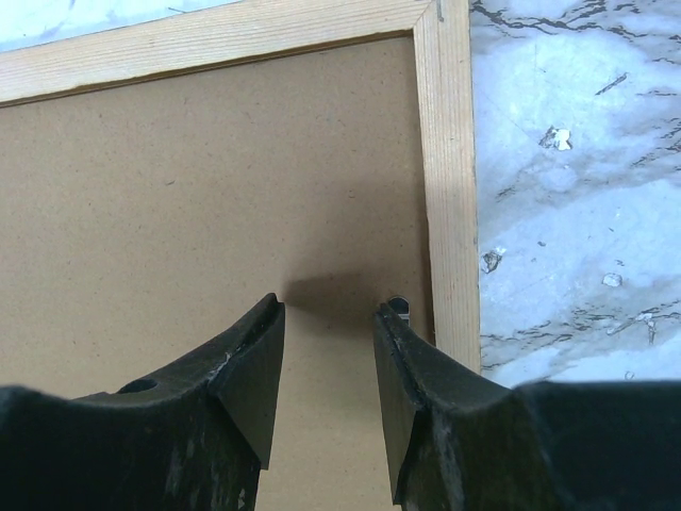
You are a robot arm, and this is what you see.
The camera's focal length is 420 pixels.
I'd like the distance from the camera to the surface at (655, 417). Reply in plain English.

Somewhere near 0.031 m.

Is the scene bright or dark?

Bright

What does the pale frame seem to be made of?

Light-coloured wood

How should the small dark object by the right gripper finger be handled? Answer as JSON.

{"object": "small dark object", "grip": "gentle pinch", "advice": "close the fingers slowly and avoid hitting the frame"}

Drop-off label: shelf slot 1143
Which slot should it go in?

Shelf slot 1143

